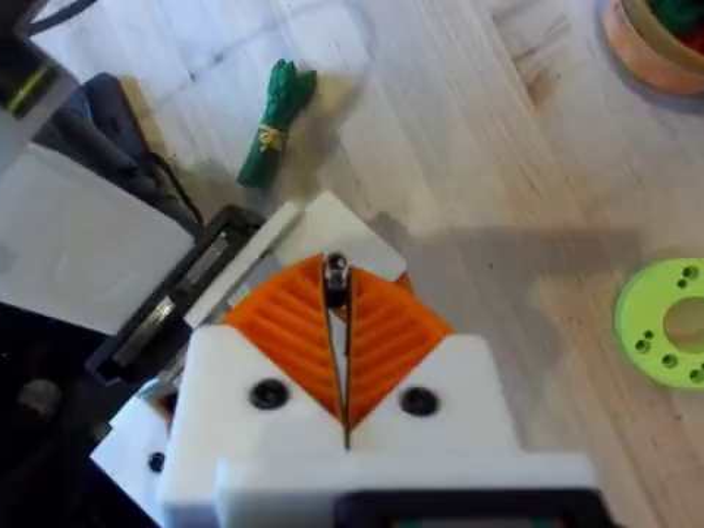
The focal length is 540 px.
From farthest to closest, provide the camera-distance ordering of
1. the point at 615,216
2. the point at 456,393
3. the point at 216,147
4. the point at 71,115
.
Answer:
the point at 216,147
the point at 615,216
the point at 71,115
the point at 456,393

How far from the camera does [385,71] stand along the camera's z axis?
0.406m

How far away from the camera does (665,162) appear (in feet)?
1.238

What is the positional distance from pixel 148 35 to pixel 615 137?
372mm

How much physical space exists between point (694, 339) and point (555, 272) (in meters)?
0.102

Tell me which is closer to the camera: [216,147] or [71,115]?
[71,115]

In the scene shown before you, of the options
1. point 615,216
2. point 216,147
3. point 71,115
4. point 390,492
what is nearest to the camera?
point 390,492

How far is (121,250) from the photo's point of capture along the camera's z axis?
21.1 centimetres

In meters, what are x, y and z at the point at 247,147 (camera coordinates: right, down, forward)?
(-0.085, -0.094, 0.429)

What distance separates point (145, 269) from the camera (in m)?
0.223

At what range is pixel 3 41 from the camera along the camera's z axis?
0.135 metres

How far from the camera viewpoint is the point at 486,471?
0.364 ft

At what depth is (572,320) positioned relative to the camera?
1.296 ft

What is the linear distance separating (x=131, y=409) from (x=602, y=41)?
38.1cm

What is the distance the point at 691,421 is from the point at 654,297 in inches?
3.85

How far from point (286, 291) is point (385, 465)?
0.079 m

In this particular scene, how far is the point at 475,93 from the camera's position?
1.299 feet

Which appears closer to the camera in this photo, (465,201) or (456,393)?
(456,393)

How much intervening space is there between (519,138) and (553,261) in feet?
0.305

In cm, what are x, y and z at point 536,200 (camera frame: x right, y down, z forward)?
(13.3, -4.6, 39.4)

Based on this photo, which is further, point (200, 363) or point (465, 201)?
point (465, 201)

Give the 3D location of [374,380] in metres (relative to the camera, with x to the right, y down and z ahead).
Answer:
(0.006, 0.034, 0.156)

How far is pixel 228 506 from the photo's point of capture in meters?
0.103
